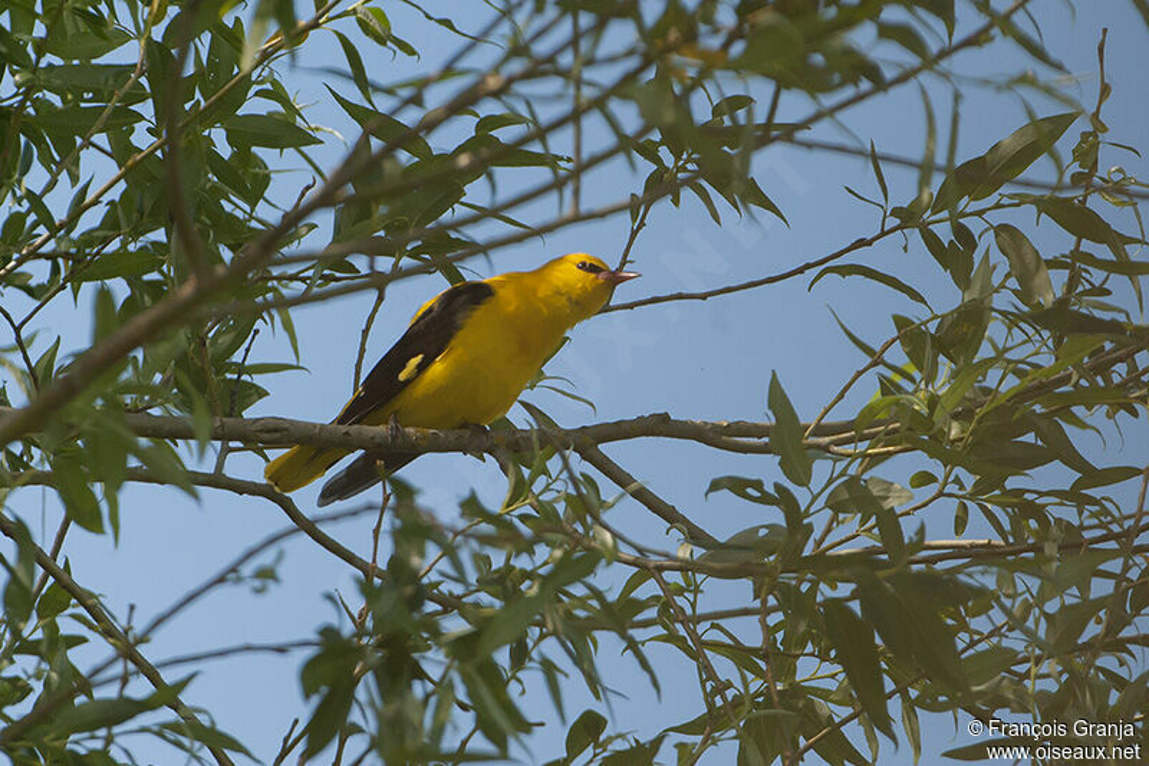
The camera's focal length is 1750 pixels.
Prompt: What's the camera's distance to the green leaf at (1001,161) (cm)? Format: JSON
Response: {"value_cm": 79.8}

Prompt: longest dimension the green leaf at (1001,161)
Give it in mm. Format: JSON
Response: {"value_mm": 78}

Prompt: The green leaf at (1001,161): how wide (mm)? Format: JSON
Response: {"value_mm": 18}

